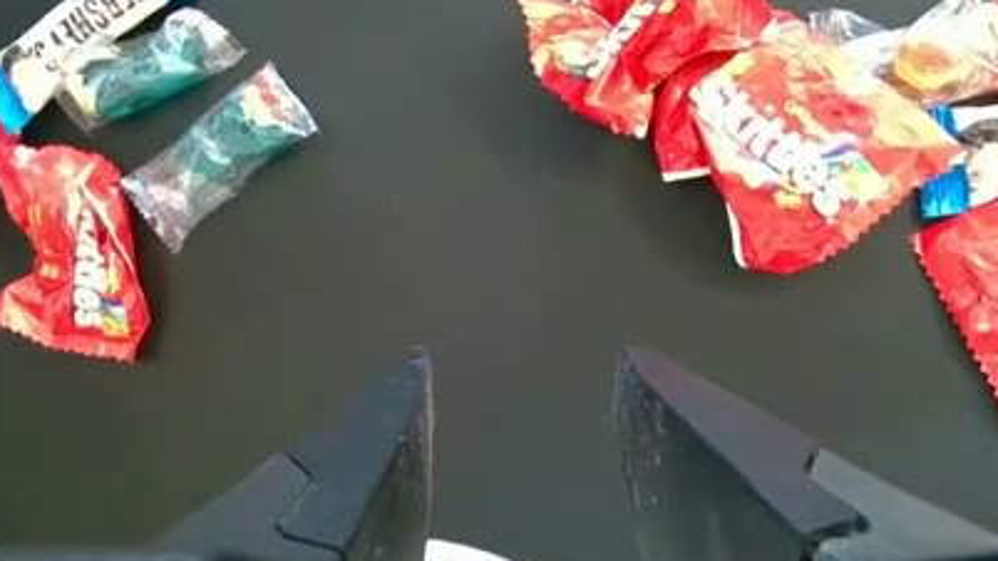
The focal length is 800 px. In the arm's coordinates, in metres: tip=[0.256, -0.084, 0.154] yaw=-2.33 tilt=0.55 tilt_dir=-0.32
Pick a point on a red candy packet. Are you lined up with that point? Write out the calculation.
Red candy packet: pixel (75, 306)
Spot straight below the gripper: (613, 364)
Error right in the picture ≈ -0.194 m
Error up in the picture ≈ 0.020 m
Picture right, in the arm's axes = (cos(yaw), sin(yaw)) = (cos(-2.33), sin(-2.33)) = (-0.688, -0.725)
Picture up, in the arm's axes = (-sin(yaw), cos(yaw)) = (0.725, -0.688)
Move = error right × picture right + error up × picture up = -0.194 × (-0.688, -0.725) + 0.020 × (0.725, -0.688) = (0.148, 0.127) m
Goal = tip + move = (0.256, -0.084) + (0.148, 0.127) = (0.404, 0.043) m
Distance to move = √(0.148² + 0.127²) = 0.195 m
Lined up (within 0.02 m)? 0.195 ≥ 0.02, so no
